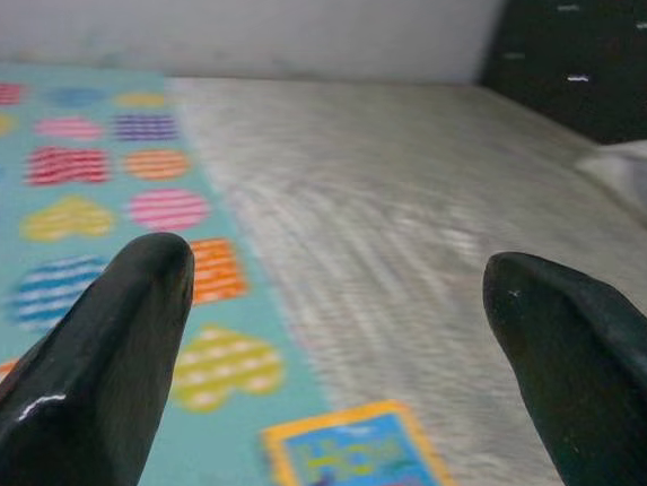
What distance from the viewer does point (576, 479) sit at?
2.92 inches

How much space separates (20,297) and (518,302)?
608 mm

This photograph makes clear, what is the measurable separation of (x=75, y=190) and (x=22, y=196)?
0.247ft

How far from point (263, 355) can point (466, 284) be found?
1.151ft

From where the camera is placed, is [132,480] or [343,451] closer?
[132,480]

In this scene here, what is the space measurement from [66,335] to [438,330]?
60.2cm

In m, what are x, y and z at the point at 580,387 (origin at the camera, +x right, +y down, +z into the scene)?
(0.040, 0.022, 0.072)

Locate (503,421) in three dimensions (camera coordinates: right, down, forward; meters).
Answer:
(0.201, 0.200, 0.522)

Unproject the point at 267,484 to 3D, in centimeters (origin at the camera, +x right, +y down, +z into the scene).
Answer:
(-5.0, 21.6, 41.3)

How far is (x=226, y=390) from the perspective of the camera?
489mm

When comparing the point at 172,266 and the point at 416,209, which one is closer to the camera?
the point at 172,266

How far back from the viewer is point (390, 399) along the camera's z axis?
51.7 centimetres

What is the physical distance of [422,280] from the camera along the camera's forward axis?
0.709 m

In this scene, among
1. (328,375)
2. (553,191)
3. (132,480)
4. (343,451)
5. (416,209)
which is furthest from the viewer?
(553,191)

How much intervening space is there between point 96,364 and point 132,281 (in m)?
0.018

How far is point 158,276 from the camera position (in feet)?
0.265

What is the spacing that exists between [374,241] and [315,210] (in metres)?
0.123

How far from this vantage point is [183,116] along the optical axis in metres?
1.064

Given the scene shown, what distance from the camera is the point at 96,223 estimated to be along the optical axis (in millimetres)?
687

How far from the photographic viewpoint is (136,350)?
7.0 centimetres

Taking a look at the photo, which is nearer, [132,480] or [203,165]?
[132,480]

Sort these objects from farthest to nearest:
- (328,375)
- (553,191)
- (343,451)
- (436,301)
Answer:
(553,191)
(436,301)
(328,375)
(343,451)

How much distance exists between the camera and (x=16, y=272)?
57.6 cm
